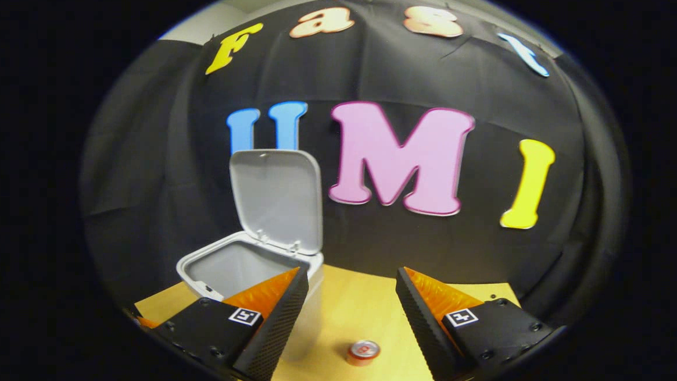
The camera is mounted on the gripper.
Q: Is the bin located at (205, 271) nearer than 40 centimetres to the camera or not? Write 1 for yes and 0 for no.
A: 1
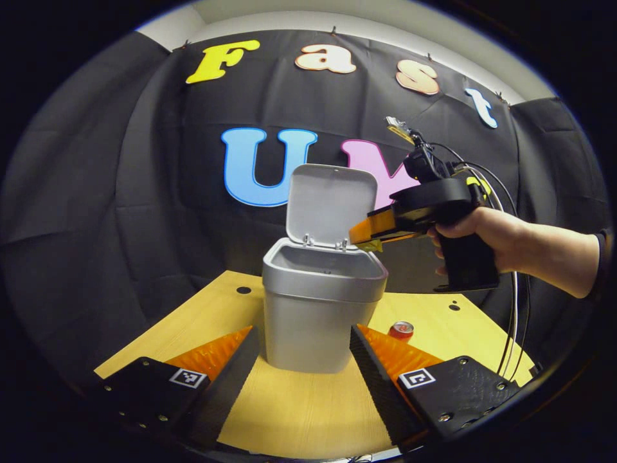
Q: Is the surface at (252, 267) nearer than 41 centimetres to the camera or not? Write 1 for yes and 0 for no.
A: 0
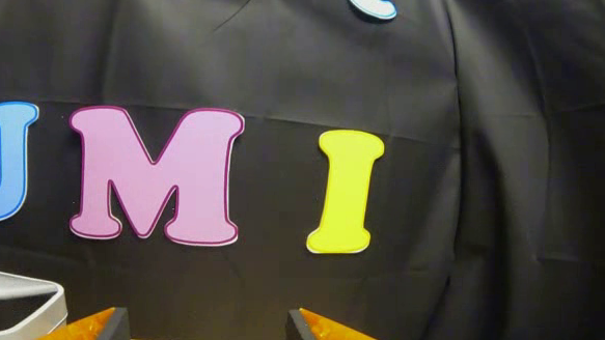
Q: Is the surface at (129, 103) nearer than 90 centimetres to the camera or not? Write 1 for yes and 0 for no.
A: 1
